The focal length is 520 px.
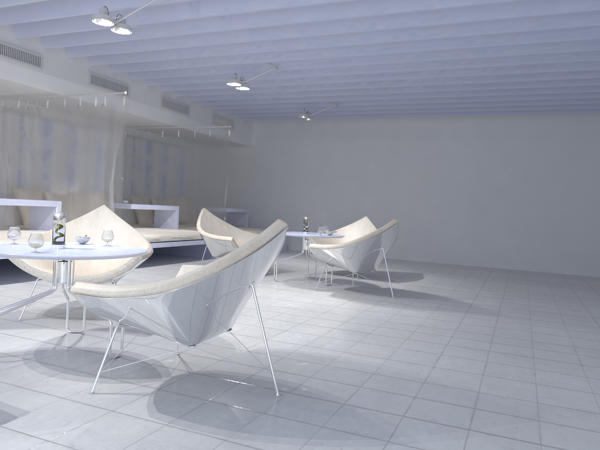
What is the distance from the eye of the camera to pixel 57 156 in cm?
600

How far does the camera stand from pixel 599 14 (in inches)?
169

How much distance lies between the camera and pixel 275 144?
33.6 feet

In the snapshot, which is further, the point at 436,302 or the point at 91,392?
the point at 436,302

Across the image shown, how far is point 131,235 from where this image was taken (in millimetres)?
3853

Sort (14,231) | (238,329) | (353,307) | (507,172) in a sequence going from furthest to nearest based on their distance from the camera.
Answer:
(507,172) > (353,307) > (238,329) > (14,231)

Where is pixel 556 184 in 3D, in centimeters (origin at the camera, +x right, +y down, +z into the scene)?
(410, -64, 829)

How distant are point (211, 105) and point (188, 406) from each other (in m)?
7.20

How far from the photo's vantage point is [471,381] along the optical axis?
2.57 m

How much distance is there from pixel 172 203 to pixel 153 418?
21.1 feet

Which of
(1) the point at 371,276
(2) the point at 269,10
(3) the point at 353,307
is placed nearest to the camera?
(3) the point at 353,307

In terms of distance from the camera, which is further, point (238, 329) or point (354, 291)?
point (354, 291)

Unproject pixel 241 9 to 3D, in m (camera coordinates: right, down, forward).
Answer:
(-0.50, -1.83, 4.42)

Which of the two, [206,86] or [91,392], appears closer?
[91,392]

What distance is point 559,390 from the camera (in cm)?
250

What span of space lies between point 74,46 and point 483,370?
5709mm

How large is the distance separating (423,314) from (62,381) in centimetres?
283

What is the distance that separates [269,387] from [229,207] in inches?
335

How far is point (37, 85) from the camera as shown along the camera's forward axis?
5814mm

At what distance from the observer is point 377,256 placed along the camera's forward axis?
16.8ft

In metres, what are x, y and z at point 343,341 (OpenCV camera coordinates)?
(0.27, 0.72, 3.21)

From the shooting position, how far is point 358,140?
957 cm

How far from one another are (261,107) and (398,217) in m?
3.09
